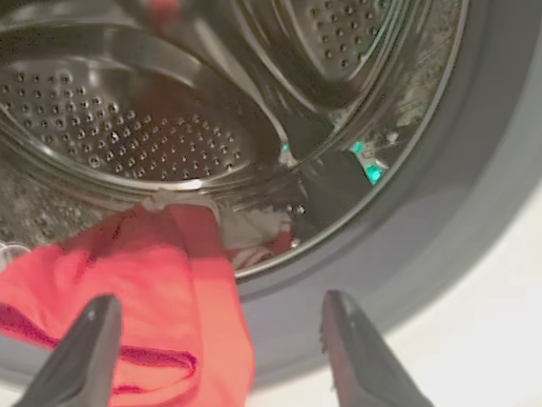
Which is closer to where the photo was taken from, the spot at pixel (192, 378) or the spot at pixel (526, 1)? The spot at pixel (526, 1)
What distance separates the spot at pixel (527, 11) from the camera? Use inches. Around 7 in
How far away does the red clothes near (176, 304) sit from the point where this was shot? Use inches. Around 11 in
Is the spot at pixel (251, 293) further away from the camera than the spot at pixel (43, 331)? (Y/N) Y
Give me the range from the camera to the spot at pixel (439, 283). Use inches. Around 10 in
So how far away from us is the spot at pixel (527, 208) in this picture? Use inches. Around 9 in
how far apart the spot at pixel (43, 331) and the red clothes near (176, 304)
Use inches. Around 3 in
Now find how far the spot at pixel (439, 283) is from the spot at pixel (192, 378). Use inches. Around 5 in
